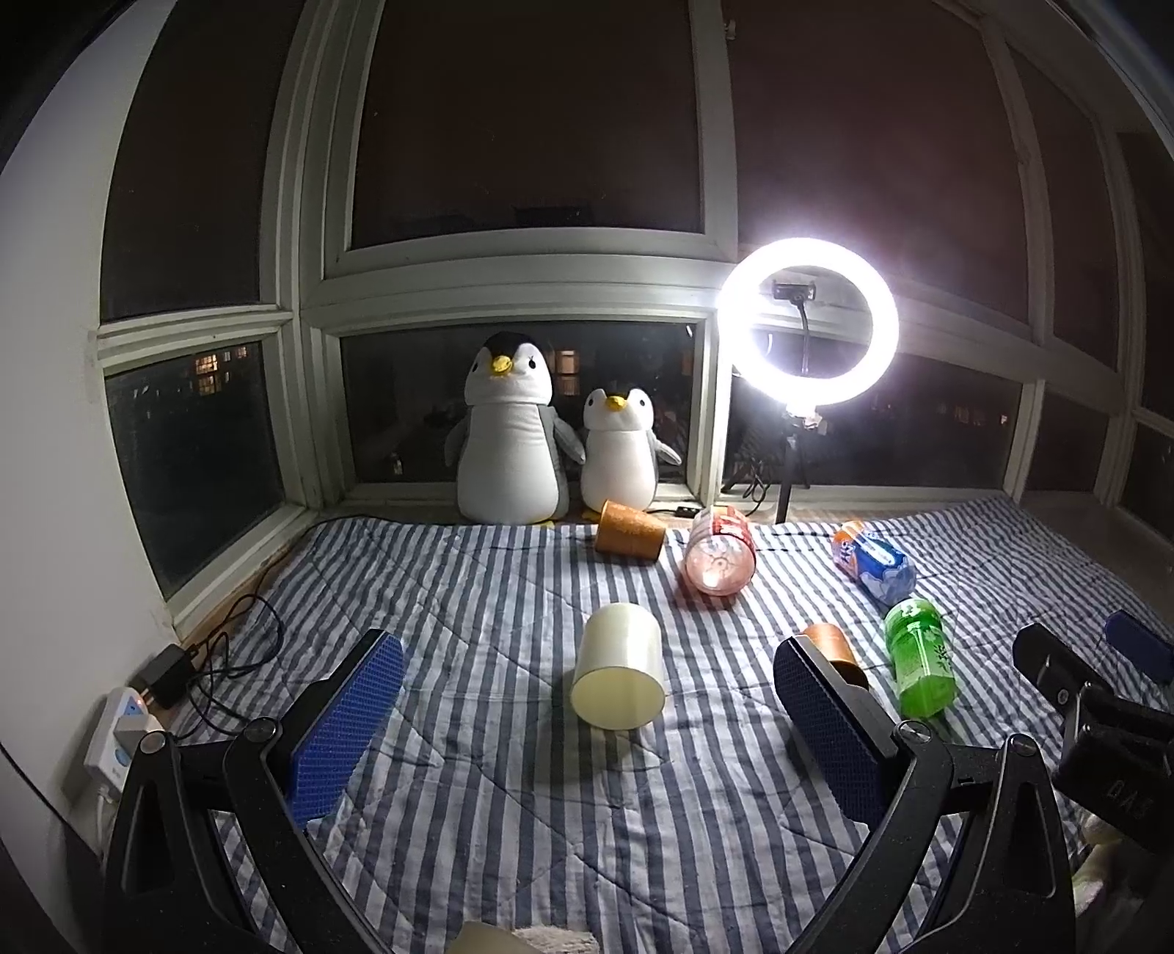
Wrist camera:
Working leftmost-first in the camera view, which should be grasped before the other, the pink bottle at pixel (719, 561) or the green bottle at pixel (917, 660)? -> The pink bottle.
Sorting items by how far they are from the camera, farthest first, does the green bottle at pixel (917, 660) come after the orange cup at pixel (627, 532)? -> Yes.
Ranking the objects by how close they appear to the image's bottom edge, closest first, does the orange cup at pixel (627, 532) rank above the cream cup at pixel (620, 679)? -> No.
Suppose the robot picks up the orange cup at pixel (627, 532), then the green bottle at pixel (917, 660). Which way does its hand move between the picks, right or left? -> Right.
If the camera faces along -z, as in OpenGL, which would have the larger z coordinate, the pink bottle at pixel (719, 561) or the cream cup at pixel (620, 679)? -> The cream cup.
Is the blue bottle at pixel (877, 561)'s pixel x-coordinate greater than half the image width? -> Yes.
